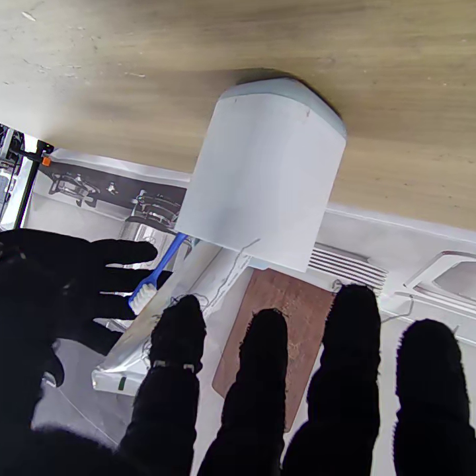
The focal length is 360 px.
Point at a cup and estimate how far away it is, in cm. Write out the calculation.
Location: (267, 171)
Edges: (239, 251), (294, 80)
Size in the image = sqrt((294 - 239)^2 + (251 - 80)^2) = 180 px
Actual size ≈ 11.0 cm
Depth = focal length * actual size / size in the image = 360 * 11.0 / 180 = 22.0 cm
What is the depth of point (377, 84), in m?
0.204
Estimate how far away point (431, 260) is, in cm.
50.1
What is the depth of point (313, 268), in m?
0.630
